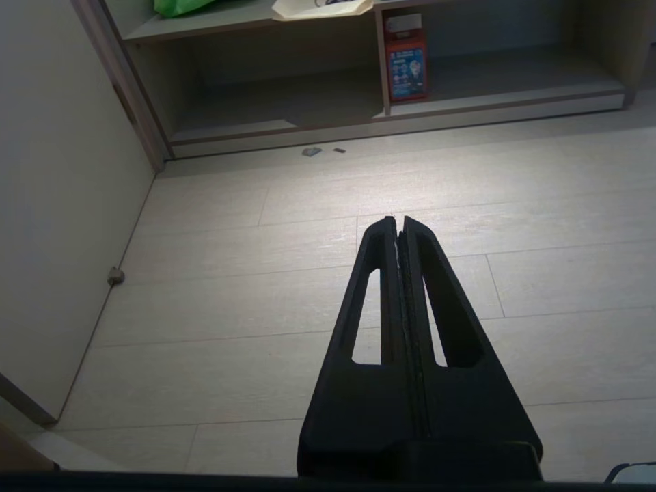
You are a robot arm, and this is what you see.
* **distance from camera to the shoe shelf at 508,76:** 157cm.
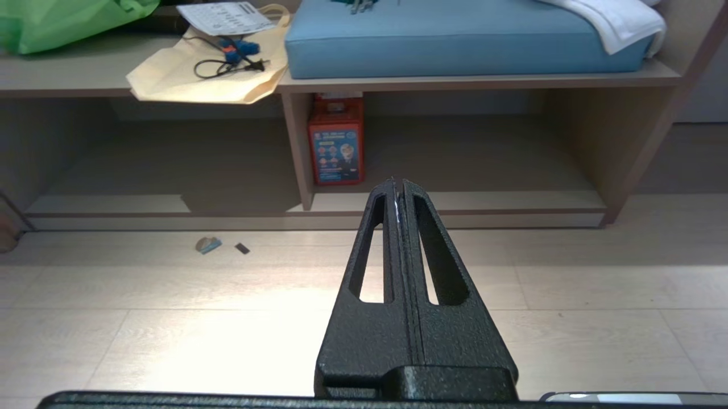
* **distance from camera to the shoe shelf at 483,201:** 99cm.
